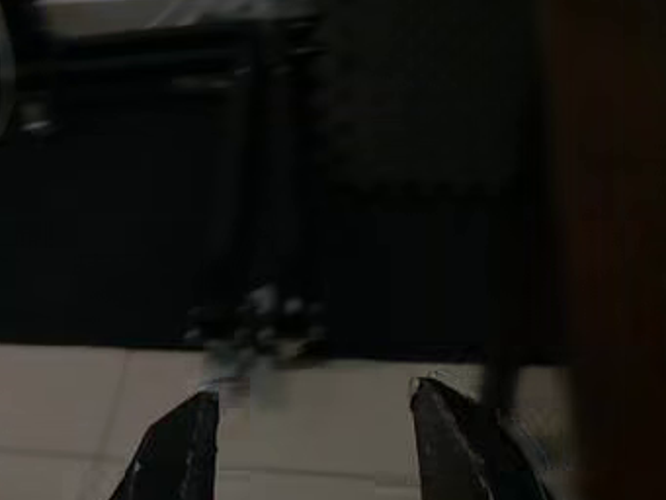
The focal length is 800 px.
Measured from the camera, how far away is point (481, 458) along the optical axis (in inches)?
3.43

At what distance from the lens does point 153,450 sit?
0.089 m

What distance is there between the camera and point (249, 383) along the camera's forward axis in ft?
3.267

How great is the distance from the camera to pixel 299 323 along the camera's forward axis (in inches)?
37.70

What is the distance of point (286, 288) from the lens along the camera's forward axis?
982mm

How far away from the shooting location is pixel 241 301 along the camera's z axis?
0.996 meters
